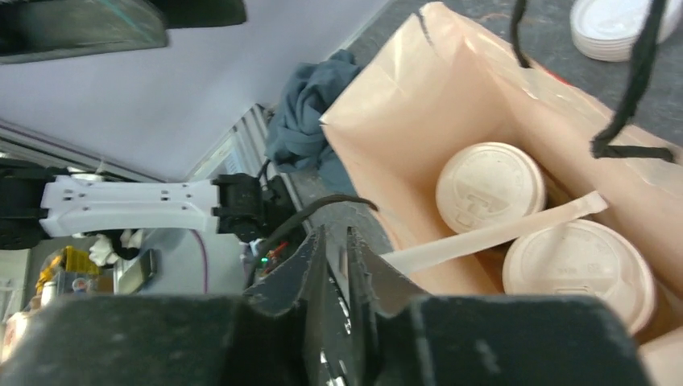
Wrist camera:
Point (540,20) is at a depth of 46 cm.
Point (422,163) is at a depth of 32 cm.
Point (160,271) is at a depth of 79 cm.
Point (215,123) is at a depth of 77 cm.
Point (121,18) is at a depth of 14 cm.
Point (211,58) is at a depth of 66 cm.
